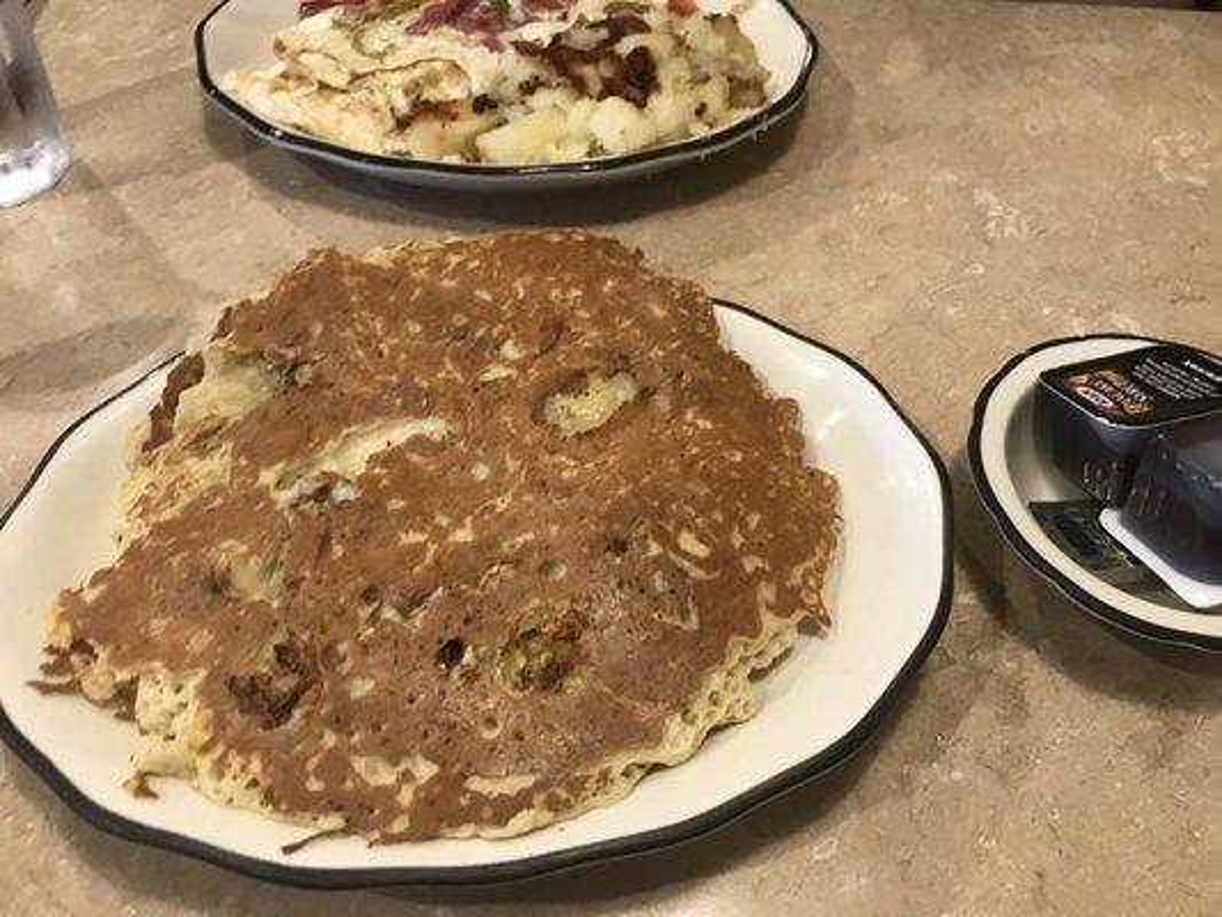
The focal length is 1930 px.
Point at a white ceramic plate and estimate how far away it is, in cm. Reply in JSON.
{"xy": [1044, 480], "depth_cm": 72.3}
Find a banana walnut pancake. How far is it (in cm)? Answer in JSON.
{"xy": [452, 542], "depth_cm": 64.7}
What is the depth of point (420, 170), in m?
0.856
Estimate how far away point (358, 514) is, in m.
0.654
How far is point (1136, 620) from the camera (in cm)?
64.7
